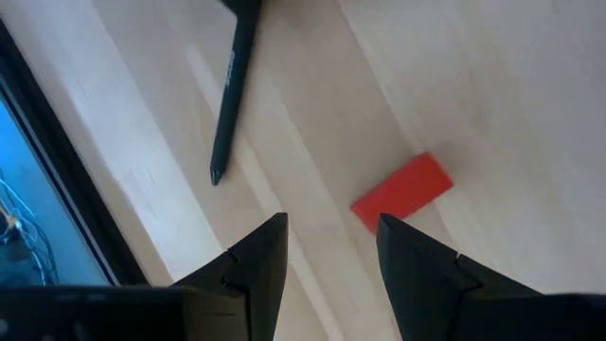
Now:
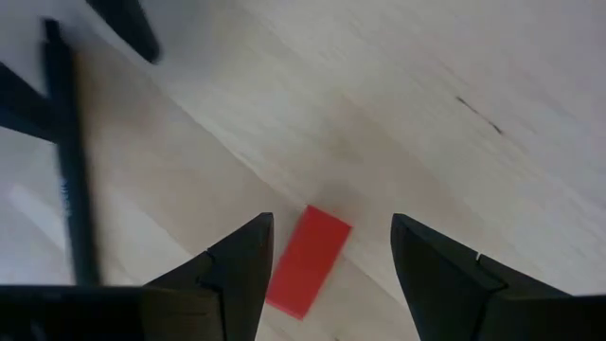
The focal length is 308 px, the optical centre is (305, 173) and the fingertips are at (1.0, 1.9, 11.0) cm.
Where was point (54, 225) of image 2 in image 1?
[212, 91]
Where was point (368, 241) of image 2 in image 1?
[460, 201]
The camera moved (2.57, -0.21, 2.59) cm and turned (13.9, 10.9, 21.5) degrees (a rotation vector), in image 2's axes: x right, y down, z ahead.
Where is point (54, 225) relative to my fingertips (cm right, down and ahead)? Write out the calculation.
Match in image 1: (212, 91)
Lens distortion: small
Without the rotation = (212, 91) rotated by (-13.9, -10.9, -21.5) degrees = (135, 216)
Parallax in x = 135 - 54 = 81 px
Pixels from centre = 135 - 305 = -170 px
Depth = (focal length * move right - pixels from centre * move ahead) / parallax = (308 * 2.57 - (-170) * 2.59) / 81 = (791.56 - (-440.3)) / 81 = 1231.86 / 81 = 15.2 cm
Right of the camera: about -12.6 cm
Down from the camera: about 2.6 cm
Offset = (right, down, depth) - fingertips = (-12.6, 2.6, 15.2) - (1.0, 1.9, 11.0) = (-13.6, 0.7, 4.2) cm
Between the fingers? no
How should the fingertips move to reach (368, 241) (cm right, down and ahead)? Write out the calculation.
Match in image 1: (460, 201)
Lens distortion: small
Without the rotation = (460, 201) rotated by (-13.9, -10.9, -21.5) degrees = (409, 226)
Parallax in x = 409 - 368 = 41 px
Pixels from centre = 409 - 305 = 104 px
Depth = (focal length * move right - pixels from centre * move ahead) / parallax = (308 * 2.57 - 104 * 2.59) / 41 = (791.56 - 269.36) / 41 = 522.2 / 41 = 12.7 cm
Right of the camera = (x - centre x) * depth / focal length = (368 - 305) * 12.7 / 308 = 2.6 cm
Down from the camera = (y - centre y) * depth / focal length = (241 - 173) * 12.7 / 308 = 2.8 cm
Offset = (right, down, depth) - fingertips = (2.6, 2.8, 12.7) - (1.0, 1.9, 11.0) = (1.6, 0.9, 1.7) cm
Between the fingers? maybe
